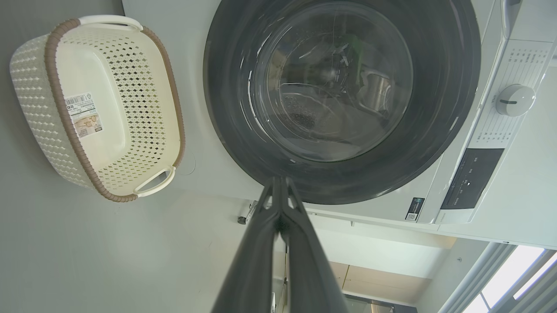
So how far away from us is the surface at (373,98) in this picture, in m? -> 0.417
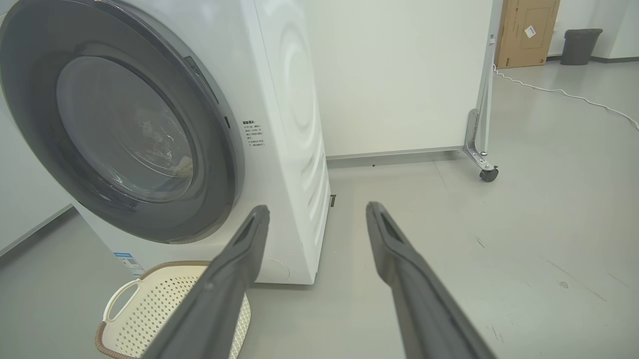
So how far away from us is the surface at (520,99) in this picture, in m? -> 1.633
